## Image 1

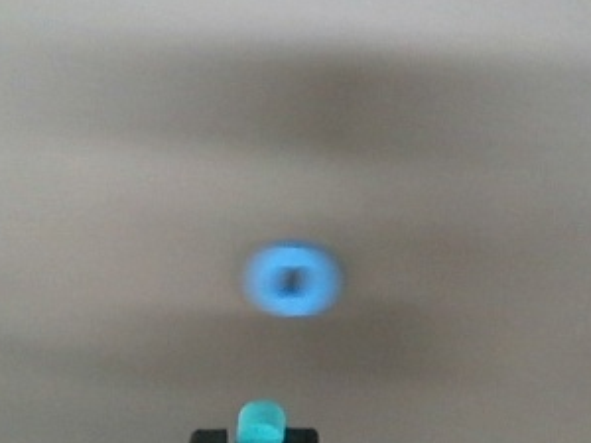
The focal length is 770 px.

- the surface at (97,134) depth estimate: 243 millimeters
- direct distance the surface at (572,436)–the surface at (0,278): 207 millimeters
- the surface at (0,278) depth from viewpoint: 260 millimeters
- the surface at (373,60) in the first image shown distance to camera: 233 millimeters
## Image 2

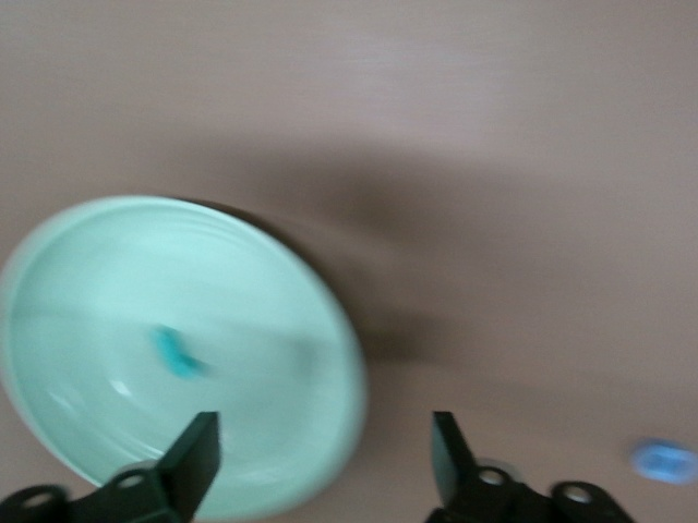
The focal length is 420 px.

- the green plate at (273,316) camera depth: 230 millimeters
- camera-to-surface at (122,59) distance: 199 millimeters
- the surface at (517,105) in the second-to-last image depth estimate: 236 millimeters
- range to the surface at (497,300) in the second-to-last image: 258 millimeters
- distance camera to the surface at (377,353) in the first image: 266 millimeters
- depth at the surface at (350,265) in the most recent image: 223 millimeters
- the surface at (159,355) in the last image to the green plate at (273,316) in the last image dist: 75 millimeters
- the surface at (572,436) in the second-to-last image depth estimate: 274 millimeters
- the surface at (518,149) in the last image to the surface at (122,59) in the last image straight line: 192 millimeters
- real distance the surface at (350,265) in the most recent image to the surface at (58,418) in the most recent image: 195 millimeters
